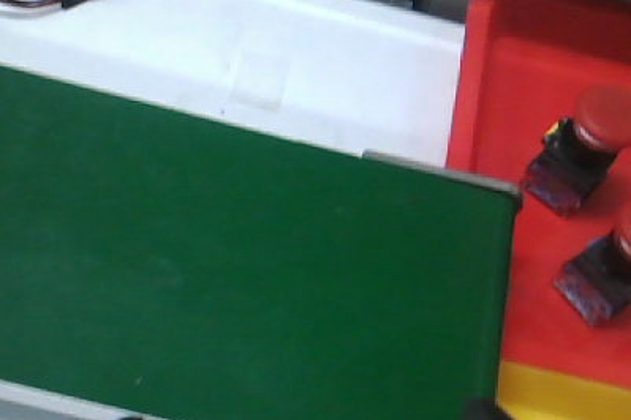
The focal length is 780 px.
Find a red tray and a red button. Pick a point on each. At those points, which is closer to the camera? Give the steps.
Red tray: pixel (543, 41), depth ≈ 49.8 cm
Red button: pixel (612, 116), depth ≈ 38.7 cm
Depths: 38.7 < 49.8
Closer to the camera: red button
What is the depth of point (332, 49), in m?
0.484
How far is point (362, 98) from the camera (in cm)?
46.9
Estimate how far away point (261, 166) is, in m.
0.359
